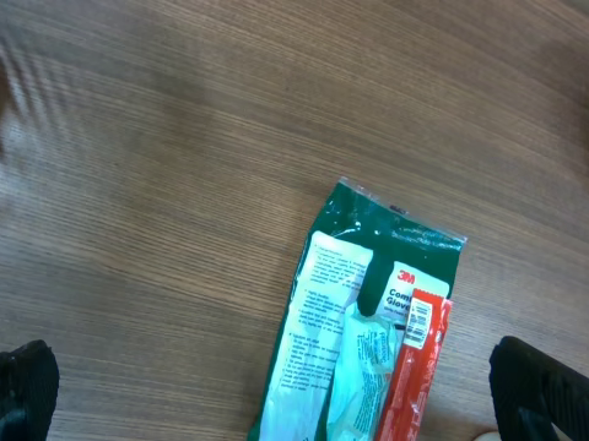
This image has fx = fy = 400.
I'm aiming for the small barcode label: left or right from here?
Right.

Along the gripper's pointing direction, would the green packet lie beyond a 450 mm advance? (Y/N)
N.

Advance the TCP 200 mm along its approach direction: would it remain short of the small barcode label? (Y/N)
N.

I need to line up with the green packet. How far sideways in millimeters?
73 mm to the right.

